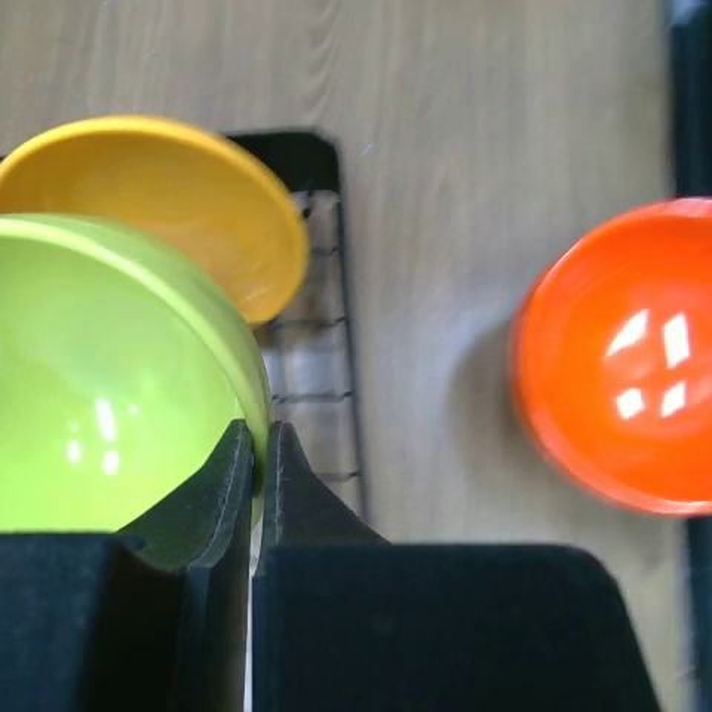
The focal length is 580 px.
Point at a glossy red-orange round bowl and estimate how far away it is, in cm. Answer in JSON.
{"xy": [635, 344], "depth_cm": 24.1}
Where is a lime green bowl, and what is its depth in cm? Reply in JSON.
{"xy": [52, 367], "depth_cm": 17.6}
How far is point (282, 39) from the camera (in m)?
0.333
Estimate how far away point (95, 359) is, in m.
0.177
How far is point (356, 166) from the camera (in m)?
0.311
